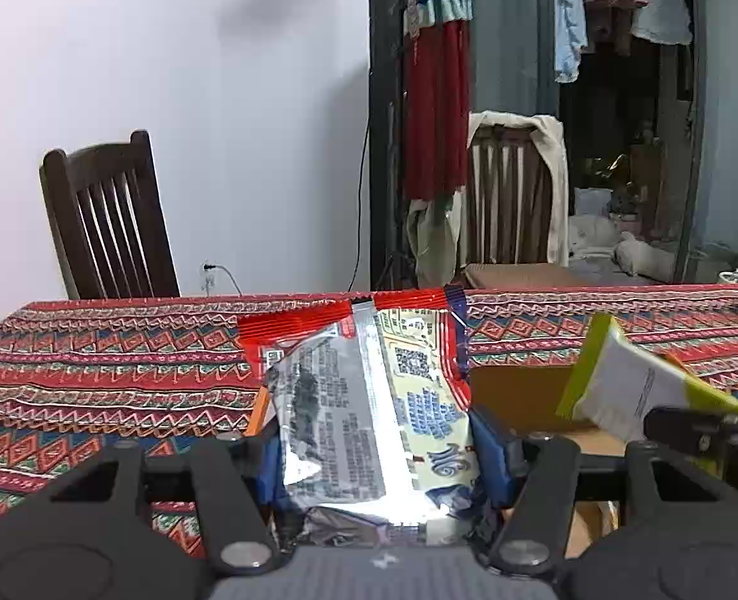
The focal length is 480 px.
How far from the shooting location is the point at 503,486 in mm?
99

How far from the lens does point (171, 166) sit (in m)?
1.280

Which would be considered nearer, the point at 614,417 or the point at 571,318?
the point at 614,417

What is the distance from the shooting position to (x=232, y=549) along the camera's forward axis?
0.200ft

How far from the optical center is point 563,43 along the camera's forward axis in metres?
2.094

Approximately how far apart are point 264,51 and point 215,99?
26.8 centimetres

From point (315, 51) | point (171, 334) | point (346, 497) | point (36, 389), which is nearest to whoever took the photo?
point (346, 497)

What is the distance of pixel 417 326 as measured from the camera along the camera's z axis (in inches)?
7.06

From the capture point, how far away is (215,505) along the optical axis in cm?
7.3

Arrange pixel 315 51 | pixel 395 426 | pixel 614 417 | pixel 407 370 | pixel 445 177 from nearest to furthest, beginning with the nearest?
pixel 395 426
pixel 407 370
pixel 614 417
pixel 445 177
pixel 315 51

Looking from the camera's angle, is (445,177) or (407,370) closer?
(407,370)

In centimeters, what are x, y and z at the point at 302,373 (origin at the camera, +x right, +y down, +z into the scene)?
(-2.2, 2.4, 15.3)

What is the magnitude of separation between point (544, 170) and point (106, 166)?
137.0 centimetres

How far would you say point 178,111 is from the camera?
1298mm

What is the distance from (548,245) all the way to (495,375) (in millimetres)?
1445

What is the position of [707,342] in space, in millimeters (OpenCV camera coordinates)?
(434, 55, 499)

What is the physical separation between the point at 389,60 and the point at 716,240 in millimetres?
2067

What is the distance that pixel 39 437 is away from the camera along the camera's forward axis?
0.356 m

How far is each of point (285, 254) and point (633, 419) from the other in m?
1.839

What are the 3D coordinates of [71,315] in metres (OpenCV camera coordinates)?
(-0.435, 0.023, 0.598)

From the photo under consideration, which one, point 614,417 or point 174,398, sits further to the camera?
point 174,398

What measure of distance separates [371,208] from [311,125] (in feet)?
1.360

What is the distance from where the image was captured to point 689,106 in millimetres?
2768
